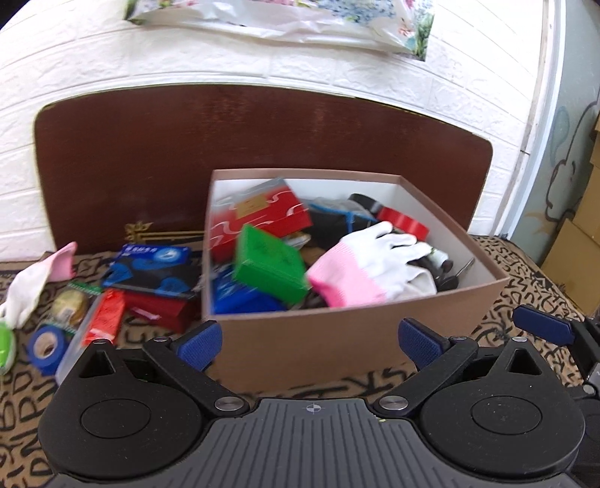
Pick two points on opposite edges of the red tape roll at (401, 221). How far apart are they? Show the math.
Actual size ~ 7.0 cm
Edge pixels: (379, 210), (427, 235)
Size in pixels = sqrt((427 - 379)**2 + (235 - 210)**2) = 54 px
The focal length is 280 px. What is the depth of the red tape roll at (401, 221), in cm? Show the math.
Depth = focal length * actual size / size in pixels = 280 * 7.0 / 54 = 36.3 cm
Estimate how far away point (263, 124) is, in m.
0.36
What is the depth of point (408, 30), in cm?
29.1
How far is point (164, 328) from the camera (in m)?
0.28
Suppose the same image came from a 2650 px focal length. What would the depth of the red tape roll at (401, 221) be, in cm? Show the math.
Depth = focal length * actual size / size in pixels = 2650 * 7.0 / 54 = 343.5 cm
